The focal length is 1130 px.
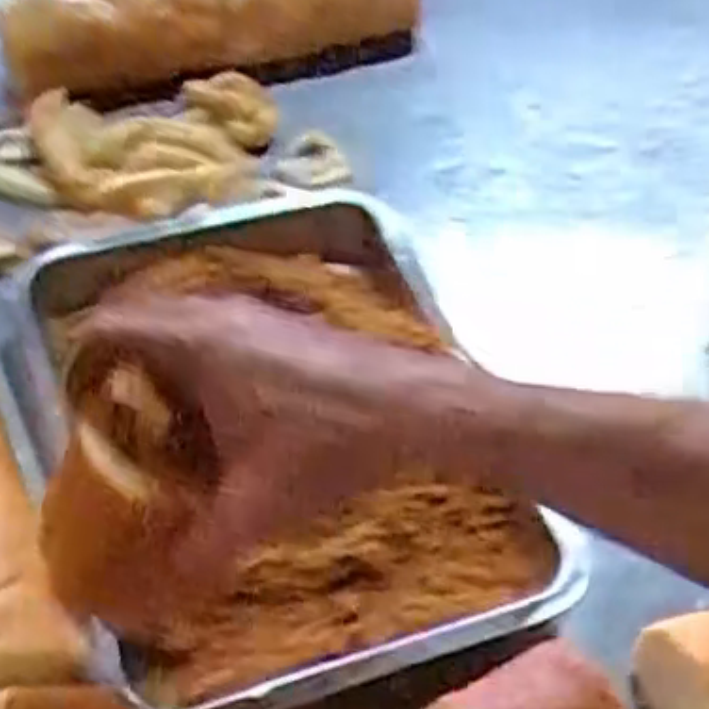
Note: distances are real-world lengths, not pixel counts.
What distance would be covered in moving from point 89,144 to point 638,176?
1.362ft

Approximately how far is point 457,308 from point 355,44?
0.786 ft

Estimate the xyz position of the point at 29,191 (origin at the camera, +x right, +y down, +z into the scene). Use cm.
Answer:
(-23.5, -11.7, 82.3)

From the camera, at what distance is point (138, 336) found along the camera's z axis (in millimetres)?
430

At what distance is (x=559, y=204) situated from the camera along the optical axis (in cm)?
87.4

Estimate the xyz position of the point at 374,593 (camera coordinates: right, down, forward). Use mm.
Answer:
(10, 122, 577)

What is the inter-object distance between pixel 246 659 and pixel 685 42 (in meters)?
0.939

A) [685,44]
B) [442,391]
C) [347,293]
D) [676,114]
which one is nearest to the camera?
[442,391]

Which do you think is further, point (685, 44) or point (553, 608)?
point (685, 44)

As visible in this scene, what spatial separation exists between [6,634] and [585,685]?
265 mm

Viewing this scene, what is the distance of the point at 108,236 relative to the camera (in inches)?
29.31

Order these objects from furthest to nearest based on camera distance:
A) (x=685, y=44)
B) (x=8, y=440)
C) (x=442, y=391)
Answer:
(x=685, y=44)
(x=8, y=440)
(x=442, y=391)

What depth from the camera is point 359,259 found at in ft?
2.446

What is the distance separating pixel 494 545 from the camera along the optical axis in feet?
1.998

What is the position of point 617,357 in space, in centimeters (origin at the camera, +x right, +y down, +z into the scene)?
(23.8, 0.3, 103.2)

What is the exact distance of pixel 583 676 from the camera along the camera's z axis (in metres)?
0.516

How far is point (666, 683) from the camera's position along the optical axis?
55.9 centimetres

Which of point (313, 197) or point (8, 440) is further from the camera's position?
point (313, 197)

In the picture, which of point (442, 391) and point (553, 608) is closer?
point (442, 391)

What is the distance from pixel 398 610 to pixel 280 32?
60.6cm

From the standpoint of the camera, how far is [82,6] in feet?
3.051

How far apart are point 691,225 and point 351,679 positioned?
520 millimetres

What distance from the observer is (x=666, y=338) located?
39.95 inches
